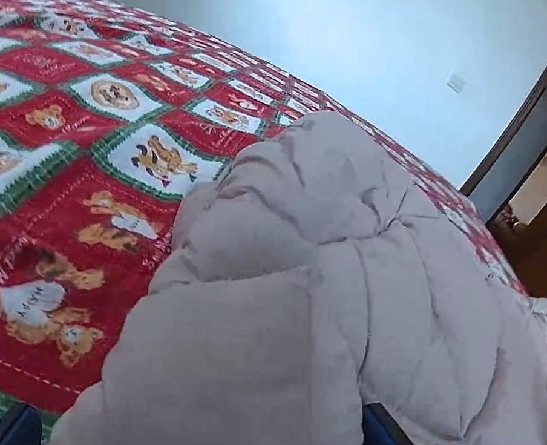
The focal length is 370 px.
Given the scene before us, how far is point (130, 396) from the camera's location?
0.074 meters

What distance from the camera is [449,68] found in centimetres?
189.0

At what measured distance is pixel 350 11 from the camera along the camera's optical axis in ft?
5.966

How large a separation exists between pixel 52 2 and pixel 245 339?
0.967m

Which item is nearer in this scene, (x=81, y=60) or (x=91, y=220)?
(x=91, y=220)

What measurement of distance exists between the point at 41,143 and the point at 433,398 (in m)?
0.268

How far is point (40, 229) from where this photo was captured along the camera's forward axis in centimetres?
15.4

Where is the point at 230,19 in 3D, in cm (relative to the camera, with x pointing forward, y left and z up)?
(188.0, 17.5, 116.0)

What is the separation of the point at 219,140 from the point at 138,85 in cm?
12.6

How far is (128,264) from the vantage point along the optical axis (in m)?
0.170

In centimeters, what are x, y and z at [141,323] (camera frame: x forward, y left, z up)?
(9.0, 3.4, -2.6)

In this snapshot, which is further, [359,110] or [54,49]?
[359,110]

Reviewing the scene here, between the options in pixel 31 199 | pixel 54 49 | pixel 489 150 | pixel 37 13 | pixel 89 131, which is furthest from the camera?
pixel 489 150

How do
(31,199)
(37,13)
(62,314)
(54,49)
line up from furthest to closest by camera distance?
(37,13), (54,49), (31,199), (62,314)

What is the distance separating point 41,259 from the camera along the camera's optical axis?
0.142m

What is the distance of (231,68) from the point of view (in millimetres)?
689

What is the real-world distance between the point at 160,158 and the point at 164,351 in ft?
0.691

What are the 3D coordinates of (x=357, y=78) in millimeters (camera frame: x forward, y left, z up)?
(1989, -504, 828)

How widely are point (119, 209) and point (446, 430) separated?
0.634 ft

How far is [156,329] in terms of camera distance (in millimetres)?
89

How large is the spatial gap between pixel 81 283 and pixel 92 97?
228 millimetres

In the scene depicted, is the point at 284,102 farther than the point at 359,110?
No

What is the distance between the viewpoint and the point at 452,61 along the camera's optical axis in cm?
186.7
